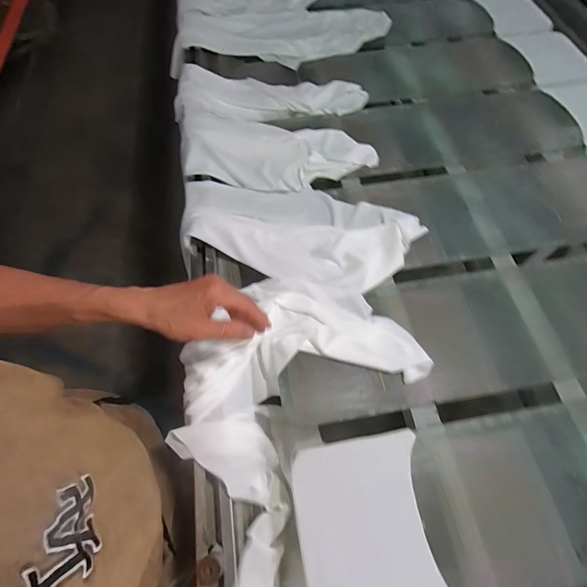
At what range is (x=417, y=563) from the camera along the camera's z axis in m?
0.417

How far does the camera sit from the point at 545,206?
2.193ft

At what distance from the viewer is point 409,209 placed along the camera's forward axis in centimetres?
65.8

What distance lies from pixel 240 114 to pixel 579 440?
2.822 feet

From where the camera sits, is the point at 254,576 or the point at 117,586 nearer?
the point at 117,586

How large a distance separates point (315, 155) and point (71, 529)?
664mm

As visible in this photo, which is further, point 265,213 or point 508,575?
point 265,213

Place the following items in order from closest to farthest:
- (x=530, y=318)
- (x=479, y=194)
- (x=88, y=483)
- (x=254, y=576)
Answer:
(x=88, y=483) < (x=254, y=576) < (x=530, y=318) < (x=479, y=194)

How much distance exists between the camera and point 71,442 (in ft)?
0.901

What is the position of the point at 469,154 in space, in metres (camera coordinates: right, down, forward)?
(0.377, -0.298, 0.727)

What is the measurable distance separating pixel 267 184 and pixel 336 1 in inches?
33.09

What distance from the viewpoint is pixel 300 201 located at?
0.671m

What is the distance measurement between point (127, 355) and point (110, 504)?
1.217 metres

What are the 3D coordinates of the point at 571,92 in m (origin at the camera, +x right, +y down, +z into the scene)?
(0.688, -0.497, 0.841)

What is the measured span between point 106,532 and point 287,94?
866mm

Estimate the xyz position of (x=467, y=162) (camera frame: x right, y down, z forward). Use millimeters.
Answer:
(367, -277, 718)

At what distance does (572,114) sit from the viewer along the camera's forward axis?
0.797 metres

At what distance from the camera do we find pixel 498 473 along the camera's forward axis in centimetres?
46.1

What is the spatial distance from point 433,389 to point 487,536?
0.610 feet

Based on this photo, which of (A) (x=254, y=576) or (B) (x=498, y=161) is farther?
(B) (x=498, y=161)

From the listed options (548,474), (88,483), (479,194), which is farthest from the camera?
(479,194)

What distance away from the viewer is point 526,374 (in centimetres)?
51.8

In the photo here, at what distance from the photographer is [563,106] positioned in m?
0.815
